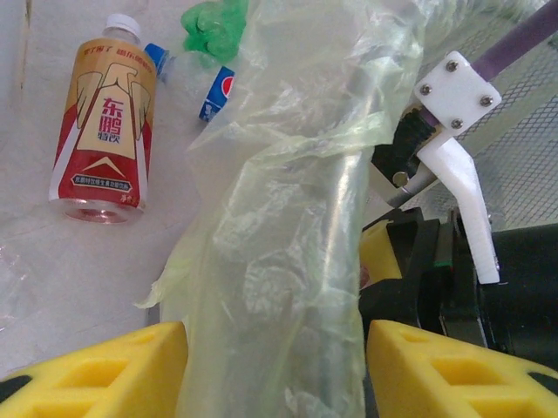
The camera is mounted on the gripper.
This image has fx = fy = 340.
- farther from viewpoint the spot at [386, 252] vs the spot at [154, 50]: The spot at [154, 50]
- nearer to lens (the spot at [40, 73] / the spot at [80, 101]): The spot at [80, 101]
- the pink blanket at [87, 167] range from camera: Can't see any pink blanket
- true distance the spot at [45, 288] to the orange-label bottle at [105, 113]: 0.14 m
